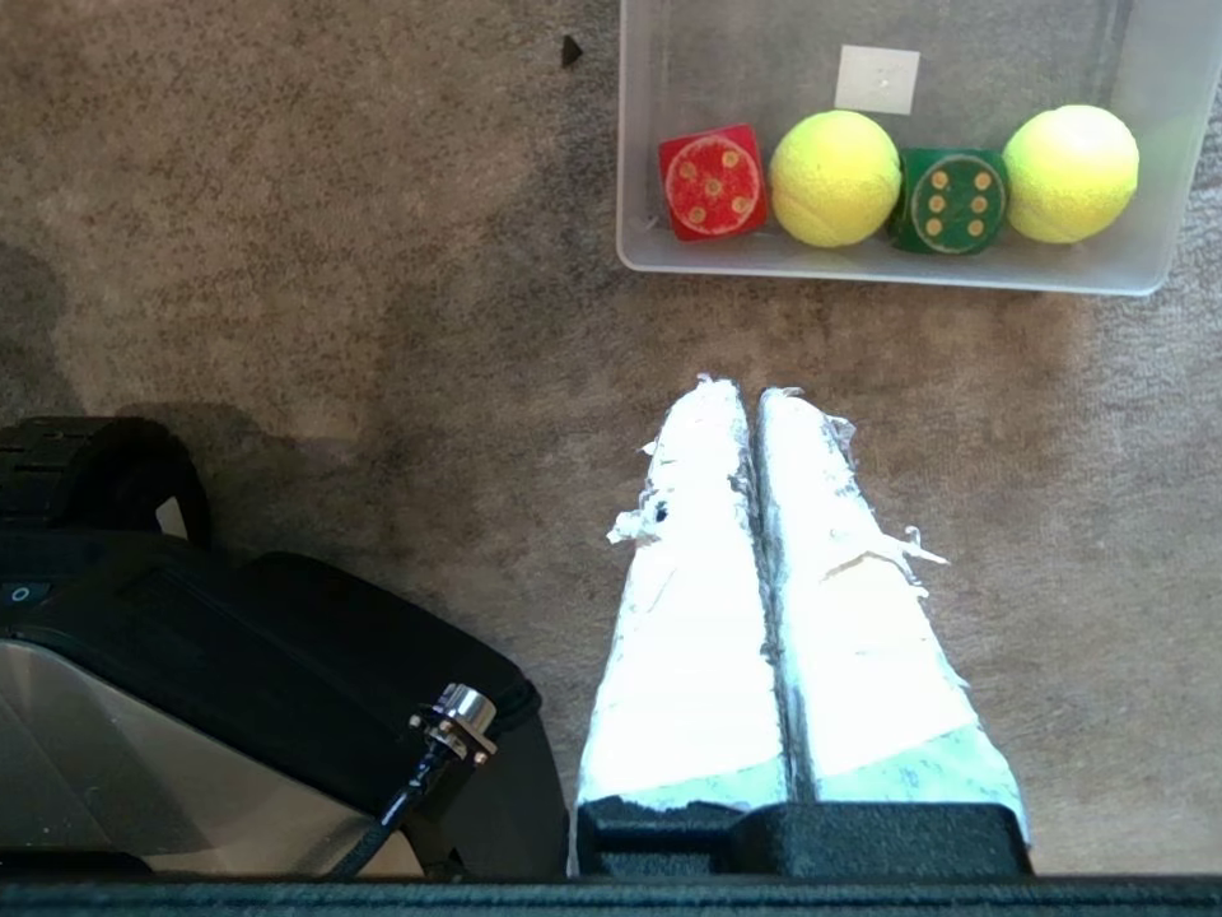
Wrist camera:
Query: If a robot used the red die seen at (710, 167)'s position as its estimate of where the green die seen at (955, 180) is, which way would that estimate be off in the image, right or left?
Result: left
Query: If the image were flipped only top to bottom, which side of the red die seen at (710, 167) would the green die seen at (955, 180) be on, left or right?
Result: right
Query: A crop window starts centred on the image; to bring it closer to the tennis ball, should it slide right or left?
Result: right
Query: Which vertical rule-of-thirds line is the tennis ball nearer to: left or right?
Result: right
